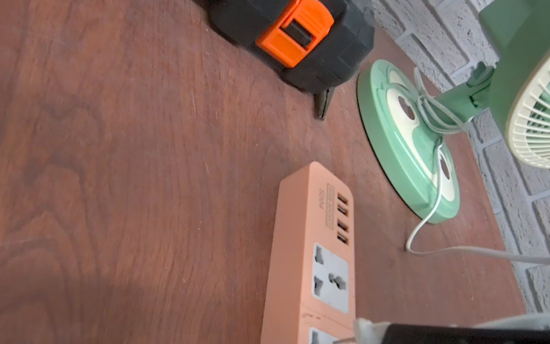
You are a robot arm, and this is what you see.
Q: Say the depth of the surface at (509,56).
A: around 32.1 centimeters
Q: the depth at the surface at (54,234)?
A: around 12.7 centimeters
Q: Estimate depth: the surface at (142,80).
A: around 19.1 centimeters
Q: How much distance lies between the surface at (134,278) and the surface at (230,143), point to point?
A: around 10.6 centimeters
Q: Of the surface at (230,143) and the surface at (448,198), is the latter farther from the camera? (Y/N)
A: Y
